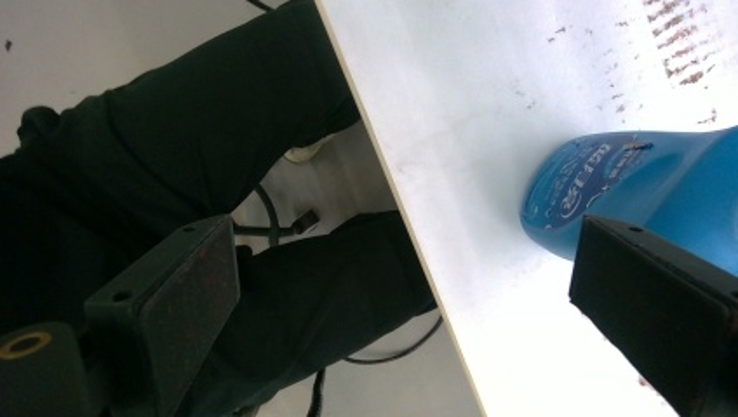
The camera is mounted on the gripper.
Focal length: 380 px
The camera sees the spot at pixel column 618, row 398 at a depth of 0.320 m.
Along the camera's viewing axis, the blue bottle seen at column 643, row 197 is 0.167 m out.
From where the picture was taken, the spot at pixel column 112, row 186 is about 0.381 m away.
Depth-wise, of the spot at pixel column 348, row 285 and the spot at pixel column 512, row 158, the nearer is the spot at pixel column 512, row 158.
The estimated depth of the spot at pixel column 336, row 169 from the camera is 0.957 m.
